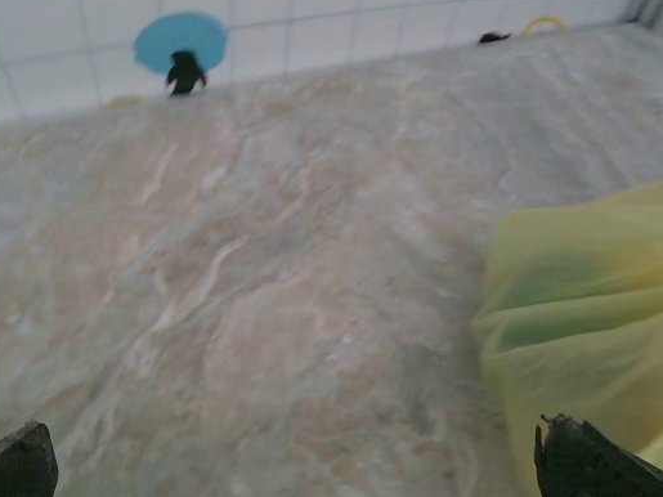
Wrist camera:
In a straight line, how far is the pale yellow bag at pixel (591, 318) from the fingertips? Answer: 17.1 cm in a straight line.
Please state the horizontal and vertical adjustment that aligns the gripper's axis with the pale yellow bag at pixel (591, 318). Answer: You'd move 12.5 cm right and 3.9 cm down.
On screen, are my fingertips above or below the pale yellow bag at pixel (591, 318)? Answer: In the picture, the fingertips are below the pale yellow bag at pixel (591, 318).
